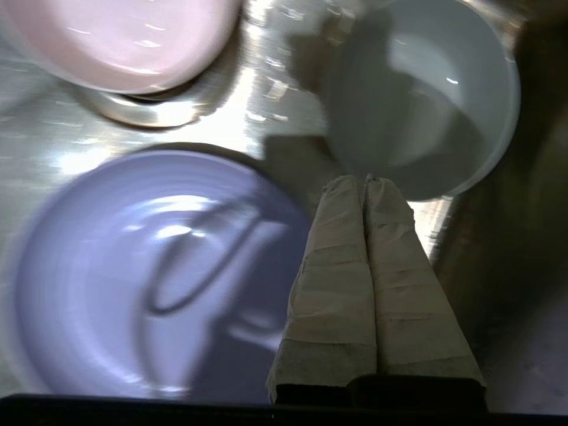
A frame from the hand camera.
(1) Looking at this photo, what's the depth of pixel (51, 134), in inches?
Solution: 10.5 in
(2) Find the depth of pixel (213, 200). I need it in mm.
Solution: 265 mm
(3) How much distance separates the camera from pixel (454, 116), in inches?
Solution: 10.2 in
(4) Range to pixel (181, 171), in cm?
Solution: 25.6 cm
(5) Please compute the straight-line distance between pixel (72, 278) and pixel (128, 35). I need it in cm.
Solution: 15.8 cm
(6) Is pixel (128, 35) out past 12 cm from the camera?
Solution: yes
